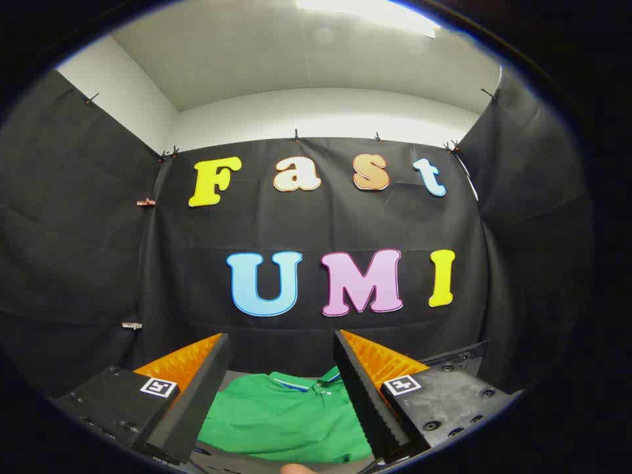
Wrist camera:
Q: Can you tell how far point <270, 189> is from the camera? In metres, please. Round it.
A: The depth is 0.96 m.
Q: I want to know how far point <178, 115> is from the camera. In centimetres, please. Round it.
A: 138 cm from the camera.
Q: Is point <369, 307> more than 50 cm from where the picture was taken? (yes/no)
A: Yes.
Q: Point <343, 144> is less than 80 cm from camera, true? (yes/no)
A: No.
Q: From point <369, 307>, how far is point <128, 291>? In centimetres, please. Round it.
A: About 108 cm apart.
